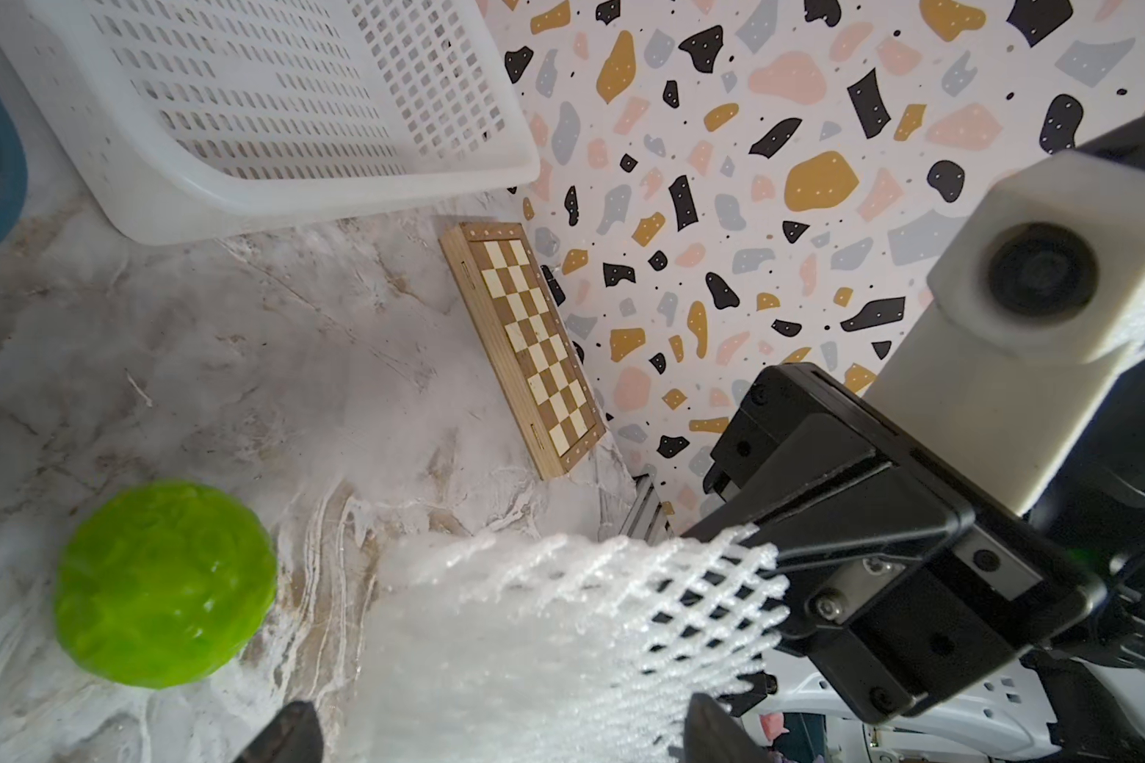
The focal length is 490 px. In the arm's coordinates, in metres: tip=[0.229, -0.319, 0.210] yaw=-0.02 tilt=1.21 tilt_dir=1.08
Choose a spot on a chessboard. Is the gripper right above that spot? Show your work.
Chessboard: pixel (500, 282)
Going straight down, the gripper lands at: (142, 733)
Gap right in the picture ≈ 0.174 m
Gap up in the picture ≈ 0.353 m
Picture right, in the arm's axes = (cos(yaw), sin(yaw)) = (cos(-0.02), sin(-0.02)) = (1.000, -0.020)
Picture up, in the arm's axes = (-sin(yaw), cos(yaw)) = (0.020, 1.000)
Move = gap right × picture right + gap up × picture up = 0.174 × (1.000, -0.020) + 0.353 × (0.020, 1.000) = (0.181, 0.350) m
Goal = tip + move = (0.229, -0.319) + (0.181, 0.350) = (0.410, 0.031) m
Distance to move = √(0.181² + 0.350²) = 0.394 m
Lined up (within 0.02 m)? 0.394 ≥ 0.02, so no
